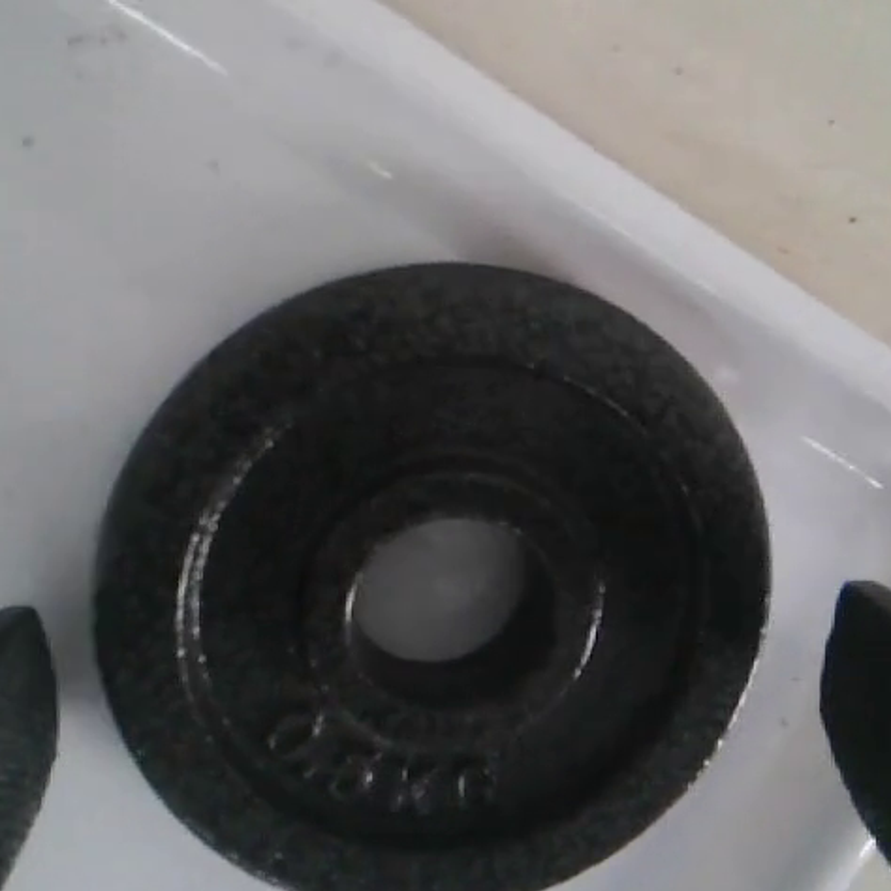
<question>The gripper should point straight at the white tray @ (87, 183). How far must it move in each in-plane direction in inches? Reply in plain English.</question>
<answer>Move 1.8 inches to the left and 2.3 inches up.</answer>
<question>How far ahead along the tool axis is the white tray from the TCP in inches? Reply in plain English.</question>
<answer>Roughly 0.8 inches ahead of the tips.</answer>
